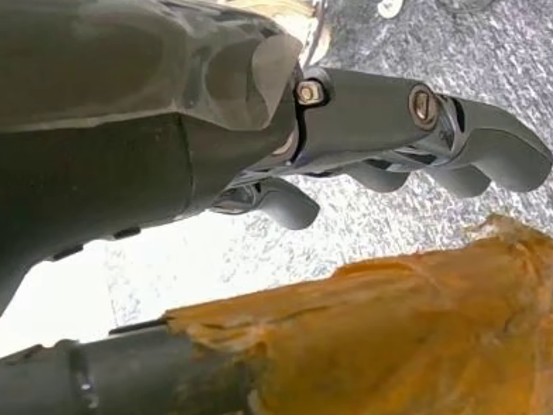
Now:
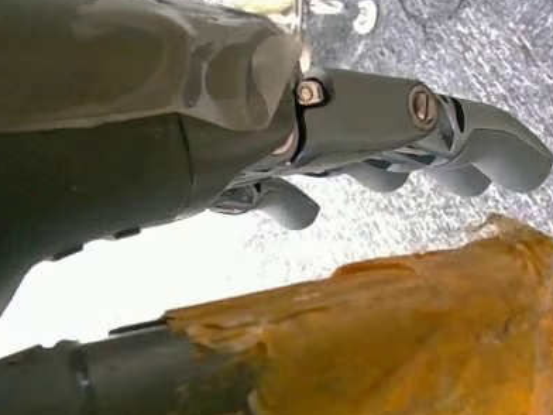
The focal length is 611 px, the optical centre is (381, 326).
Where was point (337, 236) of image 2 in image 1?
[340, 236]
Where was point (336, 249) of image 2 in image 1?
[340, 249]
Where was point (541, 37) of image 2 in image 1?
out of view
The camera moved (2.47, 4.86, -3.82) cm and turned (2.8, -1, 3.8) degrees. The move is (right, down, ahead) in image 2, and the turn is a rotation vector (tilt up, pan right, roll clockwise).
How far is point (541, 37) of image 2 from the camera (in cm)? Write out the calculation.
Match in image 1: out of view, so can't triangulate
Depth: about 74.0 cm
